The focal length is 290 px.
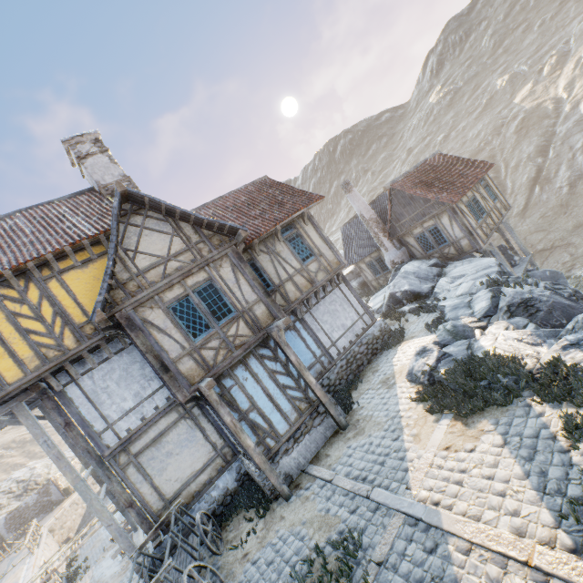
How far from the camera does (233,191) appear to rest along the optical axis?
46.2ft

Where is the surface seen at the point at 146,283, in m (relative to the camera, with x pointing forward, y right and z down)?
(8.48, -4.23, -0.23)

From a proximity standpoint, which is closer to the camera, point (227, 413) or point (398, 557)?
point (398, 557)

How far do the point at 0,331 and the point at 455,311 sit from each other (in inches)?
568

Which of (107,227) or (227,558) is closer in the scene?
(227,558)

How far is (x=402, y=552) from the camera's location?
499 cm

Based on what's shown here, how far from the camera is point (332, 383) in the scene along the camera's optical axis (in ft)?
38.3

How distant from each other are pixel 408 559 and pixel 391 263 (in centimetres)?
1682

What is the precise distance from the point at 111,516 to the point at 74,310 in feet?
20.2

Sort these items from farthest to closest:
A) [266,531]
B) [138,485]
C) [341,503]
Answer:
[138,485]
[266,531]
[341,503]

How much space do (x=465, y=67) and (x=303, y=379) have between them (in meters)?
103

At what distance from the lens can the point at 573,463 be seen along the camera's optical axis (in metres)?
4.50

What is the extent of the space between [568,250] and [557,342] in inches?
1139

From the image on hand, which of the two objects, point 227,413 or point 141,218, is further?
point 141,218

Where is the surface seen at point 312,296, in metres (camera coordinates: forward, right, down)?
(12.64, 0.93, 0.22)

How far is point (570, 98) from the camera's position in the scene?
3866 centimetres

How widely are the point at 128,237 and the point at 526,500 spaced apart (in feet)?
34.7

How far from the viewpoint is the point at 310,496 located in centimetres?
772

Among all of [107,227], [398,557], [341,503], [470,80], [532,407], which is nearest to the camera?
[398,557]

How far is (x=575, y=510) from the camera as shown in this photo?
3848 millimetres

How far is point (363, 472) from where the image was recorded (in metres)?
7.23

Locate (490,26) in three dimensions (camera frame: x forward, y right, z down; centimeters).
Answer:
(7744, 5288, -7030)

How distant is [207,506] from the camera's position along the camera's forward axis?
9.30 meters
